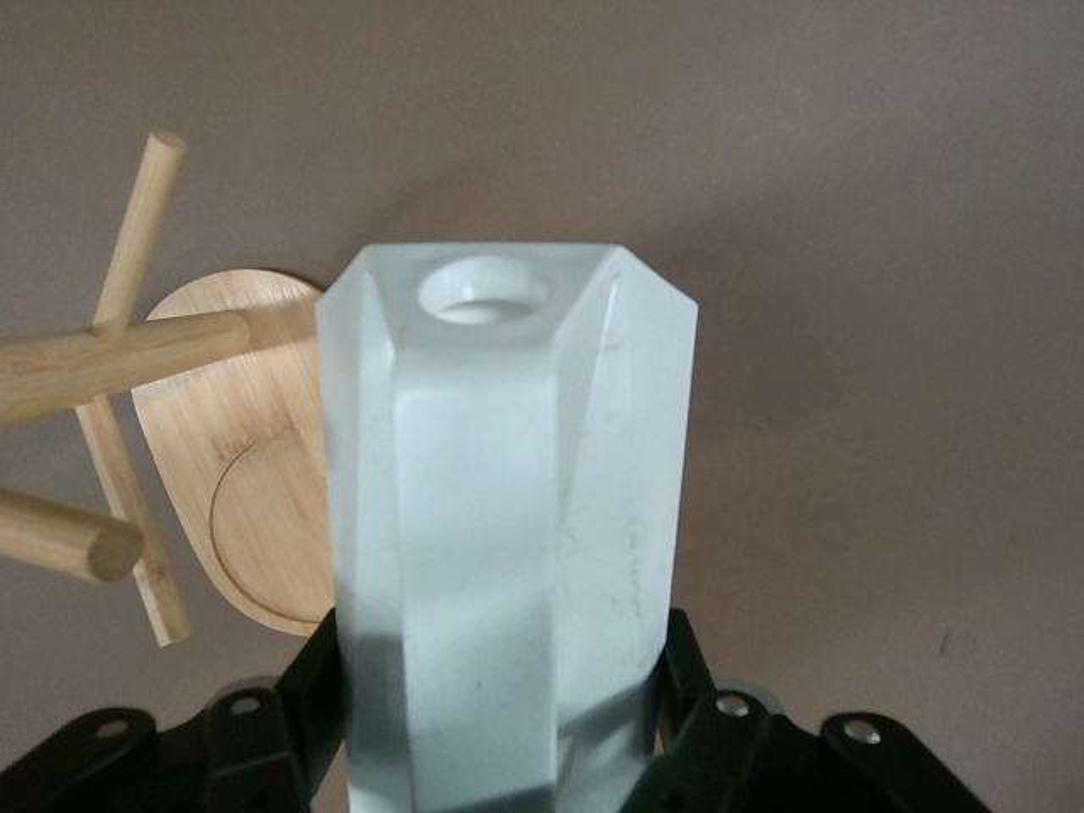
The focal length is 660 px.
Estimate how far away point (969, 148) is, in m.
0.38
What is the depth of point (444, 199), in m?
0.36
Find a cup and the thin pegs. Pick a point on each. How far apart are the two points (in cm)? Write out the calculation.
Cup: at (510, 527), depth ≈ 9.1 cm
Thin pegs: at (102, 363), depth ≈ 21.8 cm
Offset in the image plane ≈ 14.7 cm
Depth offset = 21.8 - 9.1 = 12.7 cm
Distance = √(offset in the image plane² + depth offset²) = √(14.7² + 12.7²) = 19.4 cm
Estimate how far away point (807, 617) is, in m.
0.43
